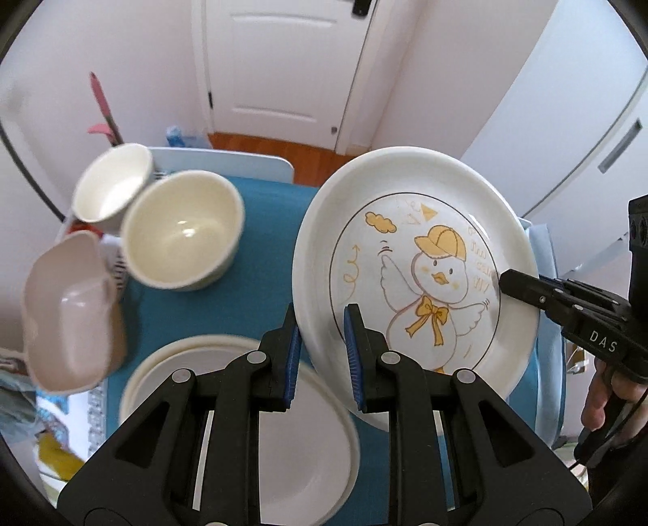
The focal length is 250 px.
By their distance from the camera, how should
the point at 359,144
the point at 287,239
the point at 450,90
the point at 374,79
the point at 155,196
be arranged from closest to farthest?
1. the point at 155,196
2. the point at 287,239
3. the point at 450,90
4. the point at 374,79
5. the point at 359,144

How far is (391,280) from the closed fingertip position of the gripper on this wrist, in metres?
0.05

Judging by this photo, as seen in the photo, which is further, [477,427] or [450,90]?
[450,90]

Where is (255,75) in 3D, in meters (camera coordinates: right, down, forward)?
(-0.328, -0.847, 0.933)

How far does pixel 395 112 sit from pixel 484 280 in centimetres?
98.4

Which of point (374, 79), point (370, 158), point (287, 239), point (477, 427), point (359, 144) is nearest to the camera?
point (477, 427)

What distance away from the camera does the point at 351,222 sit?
0.14 meters

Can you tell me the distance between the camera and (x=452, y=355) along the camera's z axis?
13.3 cm

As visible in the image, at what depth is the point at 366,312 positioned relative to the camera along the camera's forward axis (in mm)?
136

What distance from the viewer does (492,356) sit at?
0.420 feet

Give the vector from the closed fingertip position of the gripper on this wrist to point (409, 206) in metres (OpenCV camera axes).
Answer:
(0.055, -0.065, 0.023)

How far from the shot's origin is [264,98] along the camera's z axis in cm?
105.4

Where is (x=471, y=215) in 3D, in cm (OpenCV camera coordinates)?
(10.4, -2.7, 15.4)

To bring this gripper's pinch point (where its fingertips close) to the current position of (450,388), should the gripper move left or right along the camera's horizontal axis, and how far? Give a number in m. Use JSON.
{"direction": "right", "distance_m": 0.039}

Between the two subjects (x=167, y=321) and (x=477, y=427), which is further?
(x=167, y=321)

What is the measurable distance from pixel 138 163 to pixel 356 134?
118.7cm

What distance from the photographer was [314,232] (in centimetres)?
12.5

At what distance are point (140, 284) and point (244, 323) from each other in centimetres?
13.1

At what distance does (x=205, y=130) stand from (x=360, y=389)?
1569 mm

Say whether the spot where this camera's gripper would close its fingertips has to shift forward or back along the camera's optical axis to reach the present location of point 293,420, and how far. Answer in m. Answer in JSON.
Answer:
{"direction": "forward", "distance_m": 0.052}

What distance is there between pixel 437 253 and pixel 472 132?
357 mm

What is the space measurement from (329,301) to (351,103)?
3.903ft

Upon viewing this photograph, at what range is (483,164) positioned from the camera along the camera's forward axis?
38.5cm

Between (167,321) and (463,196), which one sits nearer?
(463,196)

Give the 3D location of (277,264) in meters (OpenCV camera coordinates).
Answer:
(-0.051, 0.012, 0.265)

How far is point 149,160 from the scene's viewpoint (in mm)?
226

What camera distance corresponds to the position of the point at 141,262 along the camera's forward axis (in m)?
0.19
